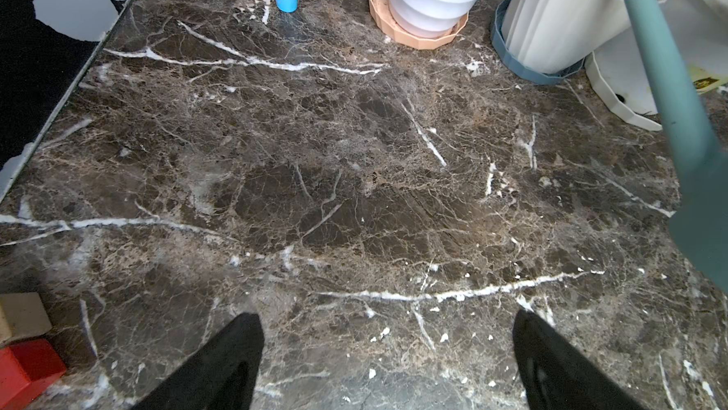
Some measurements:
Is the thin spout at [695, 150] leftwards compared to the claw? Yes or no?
No.
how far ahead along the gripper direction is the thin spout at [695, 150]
Around 4.2 in forward.
